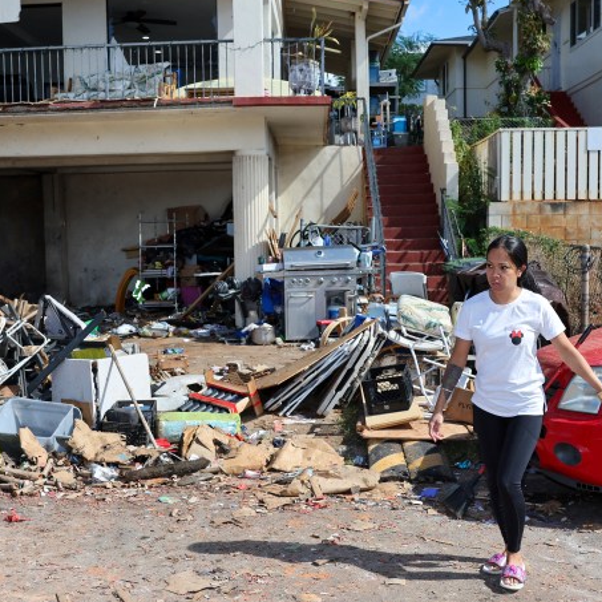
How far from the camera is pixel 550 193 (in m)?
15.6

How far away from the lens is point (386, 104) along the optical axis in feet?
80.9

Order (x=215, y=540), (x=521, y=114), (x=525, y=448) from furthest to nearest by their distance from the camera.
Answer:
(x=521, y=114) → (x=215, y=540) → (x=525, y=448)

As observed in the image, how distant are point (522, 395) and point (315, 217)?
14.7m

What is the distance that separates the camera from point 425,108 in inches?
772

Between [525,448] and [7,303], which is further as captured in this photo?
[7,303]

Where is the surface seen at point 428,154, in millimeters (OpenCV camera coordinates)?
(2628, -3011, 19267)

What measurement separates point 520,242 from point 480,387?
30.7 inches

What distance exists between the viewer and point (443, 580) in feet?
16.1

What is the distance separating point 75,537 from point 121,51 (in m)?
13.1

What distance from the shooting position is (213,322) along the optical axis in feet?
51.6

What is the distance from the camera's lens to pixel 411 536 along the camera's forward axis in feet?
18.8

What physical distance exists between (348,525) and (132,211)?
48.9 feet

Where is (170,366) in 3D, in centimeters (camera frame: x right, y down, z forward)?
(-151, 75, 1074)

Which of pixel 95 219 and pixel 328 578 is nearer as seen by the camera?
pixel 328 578

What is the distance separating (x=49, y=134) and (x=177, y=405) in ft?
25.8

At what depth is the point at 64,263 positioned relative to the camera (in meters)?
19.9

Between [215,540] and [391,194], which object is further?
[391,194]

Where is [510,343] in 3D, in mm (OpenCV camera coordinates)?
(1064, 216, 4725)

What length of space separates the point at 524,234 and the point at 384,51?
12.3 m

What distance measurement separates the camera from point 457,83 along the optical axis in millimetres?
31479

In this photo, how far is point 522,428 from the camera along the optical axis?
4702 millimetres

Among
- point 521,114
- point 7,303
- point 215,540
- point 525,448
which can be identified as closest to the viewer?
point 525,448
